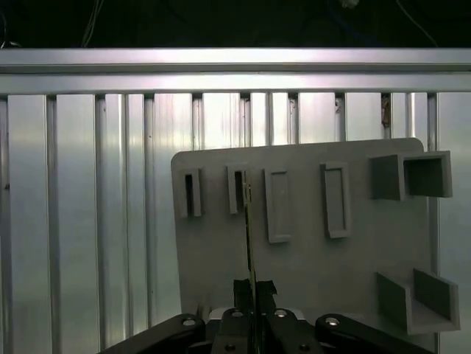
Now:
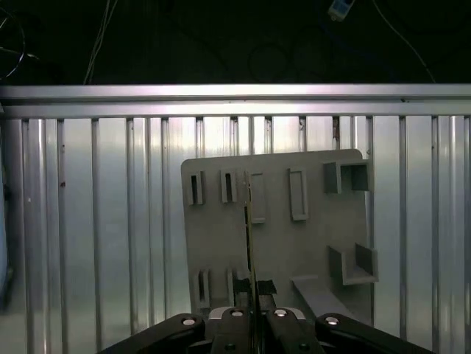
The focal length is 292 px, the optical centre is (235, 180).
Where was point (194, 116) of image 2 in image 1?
[190, 93]
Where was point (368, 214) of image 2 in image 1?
[429, 229]
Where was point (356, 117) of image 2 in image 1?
[413, 94]
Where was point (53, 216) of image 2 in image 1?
out of view
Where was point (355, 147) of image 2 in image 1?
[413, 135]
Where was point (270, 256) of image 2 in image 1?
[296, 287]
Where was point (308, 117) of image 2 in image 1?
[348, 94]
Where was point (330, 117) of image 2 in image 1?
[377, 94]
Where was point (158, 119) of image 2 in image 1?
[140, 96]
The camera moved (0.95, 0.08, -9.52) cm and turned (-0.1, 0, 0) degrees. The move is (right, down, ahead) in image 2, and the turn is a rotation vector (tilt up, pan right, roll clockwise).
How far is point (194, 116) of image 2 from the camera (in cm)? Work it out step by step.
In image 1: (190, 93)
Lens distortion: small
Corrected for the turn = (190, 93) rotated by (0.1, 0, 0) degrees = (190, 92)
Parallax in y = 92 − 116 = -24 px
Pixels from centre = 92 − 180 = -88 px
Depth = (focal length × move down − pixels from centre × move ahead) ÷ parallax = (292 × 0.08 − (-88) × (-9.52)) ÷ (-24) = (23.36 − 837.76) ÷ (-24) = -814.4 ÷ (-24) = 33.9 cm
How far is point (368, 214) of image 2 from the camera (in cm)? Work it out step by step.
In image 1: (429, 229)
Lens distortion: small
Corrected for the turn = (429, 229) rotated by (0.1, 0, 0) degrees = (429, 228)
Parallax in x = 429 − 368 = 61 px
Pixels from centre = 429 − 235 = 194 px
Depth = (focal length × move right − pixels from centre × move ahead) ÷ parallax = (292 × 0.95 − 194 × (-9.52)) ÷ 61 = (277.4 − (-1846.88)) ÷ 61 = 2124.28 ÷ 61 = 34.8 cm
